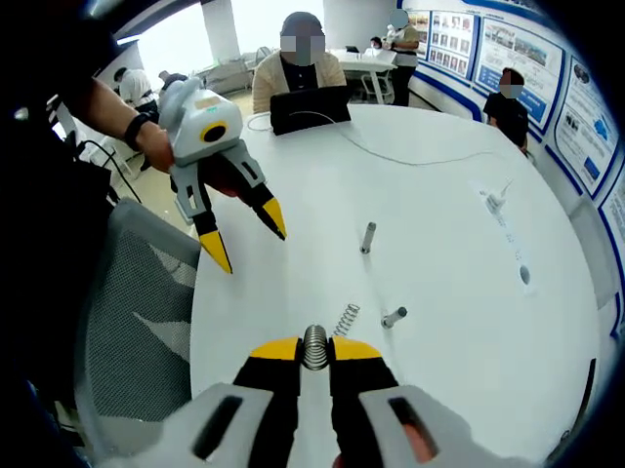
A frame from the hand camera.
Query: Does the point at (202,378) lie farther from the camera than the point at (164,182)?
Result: nope
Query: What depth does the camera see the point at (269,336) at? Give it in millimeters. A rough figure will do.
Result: Maybe 233 mm.
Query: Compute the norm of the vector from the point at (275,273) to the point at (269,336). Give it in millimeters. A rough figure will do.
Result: Just about 89 mm.
